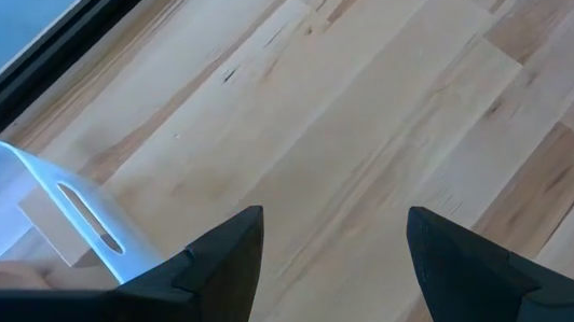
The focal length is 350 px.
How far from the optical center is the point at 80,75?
11.74 inches

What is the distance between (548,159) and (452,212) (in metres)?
0.081

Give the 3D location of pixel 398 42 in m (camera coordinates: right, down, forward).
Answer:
(0.089, -0.094, 0.272)

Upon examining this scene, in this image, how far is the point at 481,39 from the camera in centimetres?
26.5

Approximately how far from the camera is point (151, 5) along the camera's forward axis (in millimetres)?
305

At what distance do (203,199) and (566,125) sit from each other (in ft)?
0.903

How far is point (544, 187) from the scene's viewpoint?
0.236 m

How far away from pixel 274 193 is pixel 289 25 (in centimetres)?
13.8

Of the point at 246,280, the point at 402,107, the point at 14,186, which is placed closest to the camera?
the point at 246,280

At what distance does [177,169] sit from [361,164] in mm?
139

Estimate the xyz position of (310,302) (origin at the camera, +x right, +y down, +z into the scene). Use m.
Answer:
(0.016, 0.098, 0.240)

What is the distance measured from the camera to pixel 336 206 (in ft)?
0.826

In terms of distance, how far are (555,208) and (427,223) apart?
0.209 metres

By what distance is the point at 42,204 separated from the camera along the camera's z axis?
24.3cm

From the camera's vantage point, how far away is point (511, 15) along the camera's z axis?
26.6 cm

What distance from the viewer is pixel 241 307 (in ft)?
0.275

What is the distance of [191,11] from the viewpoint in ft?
0.982

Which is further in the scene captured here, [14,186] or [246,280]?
[14,186]

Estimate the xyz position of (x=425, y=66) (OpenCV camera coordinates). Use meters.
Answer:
(0.108, -0.074, 0.266)

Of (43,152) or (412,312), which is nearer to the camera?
(412,312)

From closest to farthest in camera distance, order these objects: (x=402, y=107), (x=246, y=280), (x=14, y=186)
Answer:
(x=246, y=280), (x=402, y=107), (x=14, y=186)

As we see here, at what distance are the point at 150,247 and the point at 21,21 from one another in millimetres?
1621

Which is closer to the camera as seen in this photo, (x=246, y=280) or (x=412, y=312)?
(x=246, y=280)
